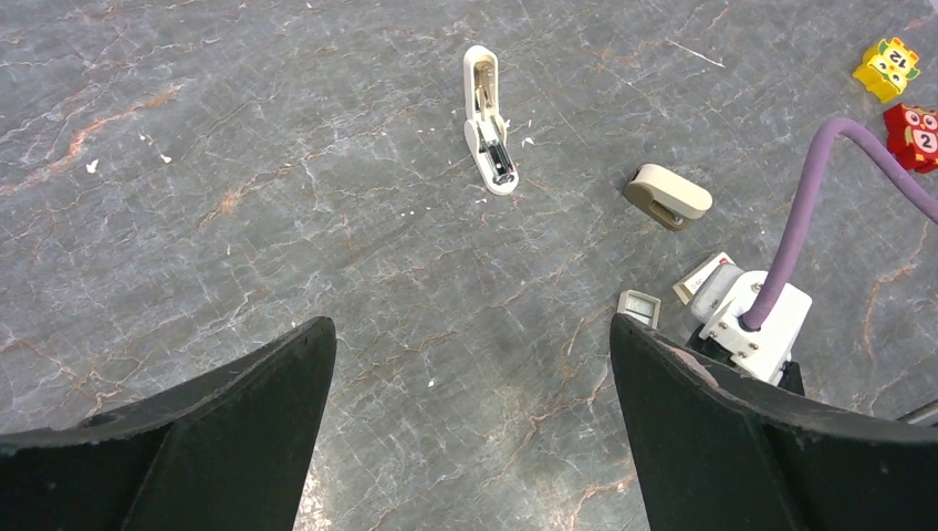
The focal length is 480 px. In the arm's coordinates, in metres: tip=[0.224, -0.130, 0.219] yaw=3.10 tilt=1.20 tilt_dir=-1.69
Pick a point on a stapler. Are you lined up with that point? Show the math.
Stapler: pixel (483, 129)
Where the gripper would land, going straight down: (419, 380)
Offset right in the picture ≈ 0.043 m
Offset up in the picture ≈ 0.193 m
Picture right, in the arm's axes = (cos(yaw), sin(yaw)) = (cos(3.10), sin(3.10)) = (-0.999, 0.042)
Picture up, in the arm's axes = (-sin(yaw), cos(yaw)) = (-0.042, -0.999)
Move = offset right * picture right + offset up * picture up = 0.043 * (-0.999, 0.042) + 0.193 * (-0.042, -0.999) = (-0.051, -0.191) m
New position = tip + move = (0.224, -0.130) + (-0.051, -0.191) = (0.173, -0.321) m
Distance to move = sqrt((-0.051)^2 + (-0.191)^2) = 0.198 m
Lined up (within 0.02 m)? 0.198 >= 0.02, so no
